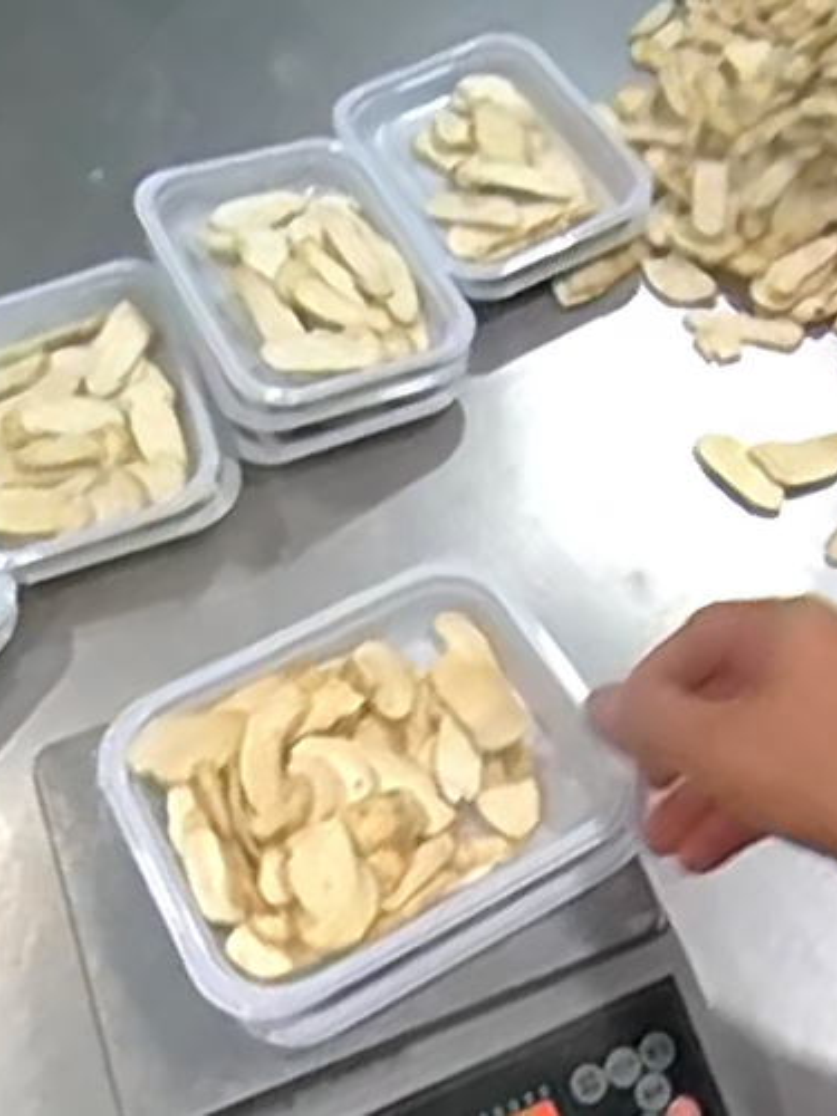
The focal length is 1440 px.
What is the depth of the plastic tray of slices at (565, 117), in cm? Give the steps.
Opposite edges: (421, 60), (580, 265)
Actual size ~ 13.2 cm
Size in the image = sqrt((580 - 421)**2 + (265 - 60)**2) = 259 px
Distance = focal length * actual size / size in the image = 1440 * 13.2 / 259 = 73.4 cm
